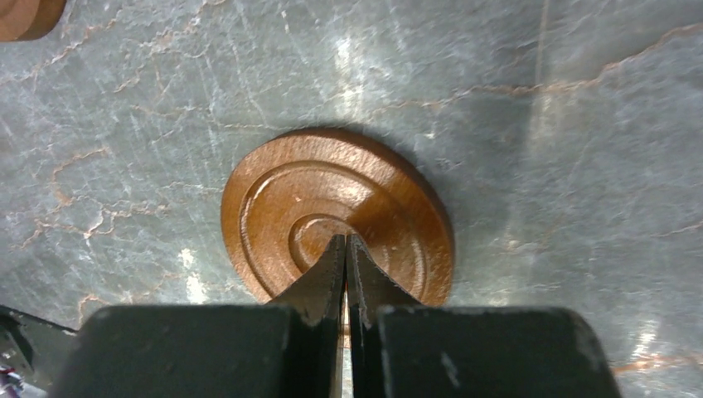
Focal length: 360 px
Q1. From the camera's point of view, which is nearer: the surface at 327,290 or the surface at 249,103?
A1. The surface at 327,290.

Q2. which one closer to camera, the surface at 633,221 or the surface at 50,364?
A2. The surface at 633,221.

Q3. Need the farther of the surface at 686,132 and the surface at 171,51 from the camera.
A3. The surface at 171,51.

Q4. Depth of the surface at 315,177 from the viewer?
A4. Approx. 14.2 cm.

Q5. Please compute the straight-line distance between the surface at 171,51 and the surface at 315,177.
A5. Approx. 8.5 cm.

